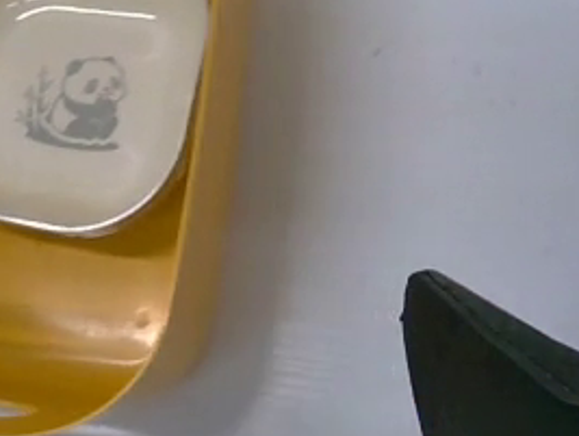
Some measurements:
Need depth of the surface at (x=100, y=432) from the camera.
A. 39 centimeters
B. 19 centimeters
A

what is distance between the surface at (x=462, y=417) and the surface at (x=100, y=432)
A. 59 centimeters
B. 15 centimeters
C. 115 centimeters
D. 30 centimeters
D

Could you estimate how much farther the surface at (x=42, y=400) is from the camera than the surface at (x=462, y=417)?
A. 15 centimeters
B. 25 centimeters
B

